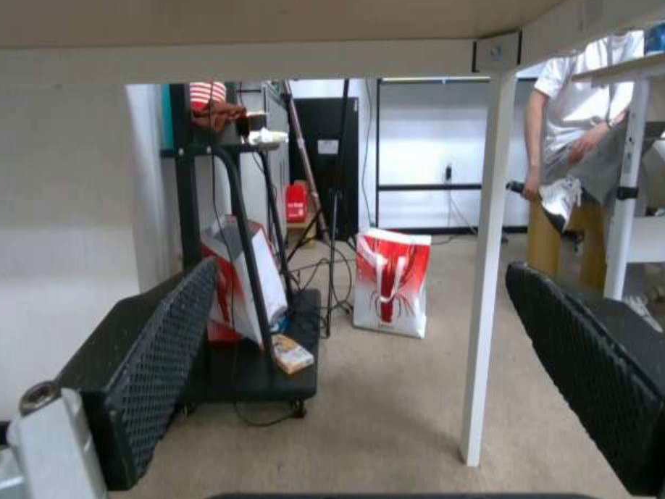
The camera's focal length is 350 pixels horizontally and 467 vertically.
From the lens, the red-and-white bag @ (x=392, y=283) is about 140 centimetres away.
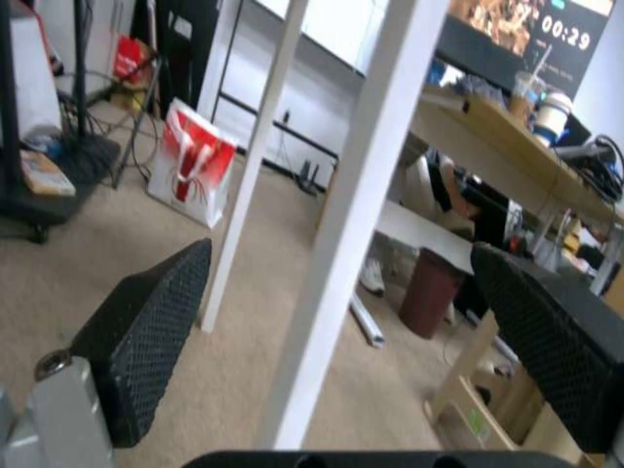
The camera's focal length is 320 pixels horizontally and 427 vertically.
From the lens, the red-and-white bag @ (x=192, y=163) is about 130 centimetres away.
